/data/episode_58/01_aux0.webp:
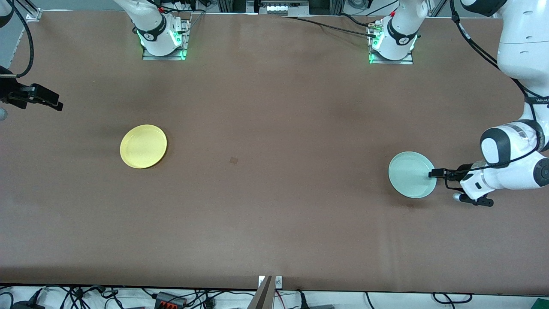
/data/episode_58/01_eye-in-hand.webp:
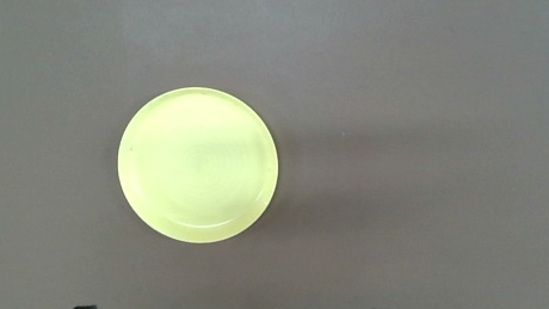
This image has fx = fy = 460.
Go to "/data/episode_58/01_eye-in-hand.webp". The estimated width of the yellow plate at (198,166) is 187 millimeters.
